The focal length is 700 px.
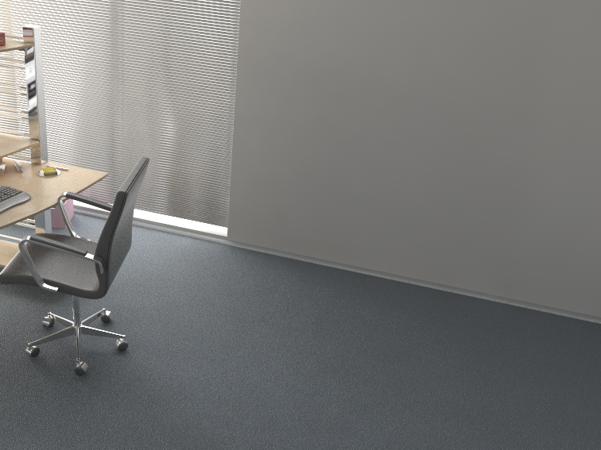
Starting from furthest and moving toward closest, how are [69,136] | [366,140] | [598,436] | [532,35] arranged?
[69,136] → [366,140] → [532,35] → [598,436]

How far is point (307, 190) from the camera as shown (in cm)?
481

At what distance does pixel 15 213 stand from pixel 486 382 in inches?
106

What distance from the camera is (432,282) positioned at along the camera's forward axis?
15.9 ft

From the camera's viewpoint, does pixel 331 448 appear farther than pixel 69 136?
No

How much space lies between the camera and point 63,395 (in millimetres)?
3488

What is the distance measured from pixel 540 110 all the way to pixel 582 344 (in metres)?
1.44

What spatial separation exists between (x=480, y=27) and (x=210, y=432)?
8.88 feet

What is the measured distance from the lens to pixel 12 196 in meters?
3.76

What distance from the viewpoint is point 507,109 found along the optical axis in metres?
4.26

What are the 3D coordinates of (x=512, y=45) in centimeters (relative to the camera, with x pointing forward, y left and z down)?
(411, -123, -104)

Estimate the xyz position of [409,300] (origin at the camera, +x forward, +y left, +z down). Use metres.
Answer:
(4.65, -0.71, 0.49)

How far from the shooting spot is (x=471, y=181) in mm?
4493

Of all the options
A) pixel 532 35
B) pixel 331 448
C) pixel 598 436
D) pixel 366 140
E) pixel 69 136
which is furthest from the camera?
pixel 69 136

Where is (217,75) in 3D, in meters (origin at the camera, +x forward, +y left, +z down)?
(4.71, 0.56, -1.01)

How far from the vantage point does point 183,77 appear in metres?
4.78

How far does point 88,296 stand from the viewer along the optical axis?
347 cm

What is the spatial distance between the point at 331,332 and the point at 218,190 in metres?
1.45

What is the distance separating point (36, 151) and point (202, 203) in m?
1.31

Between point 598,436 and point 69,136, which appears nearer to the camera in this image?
point 598,436

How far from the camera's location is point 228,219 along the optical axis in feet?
16.6

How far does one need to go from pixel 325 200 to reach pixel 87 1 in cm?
213
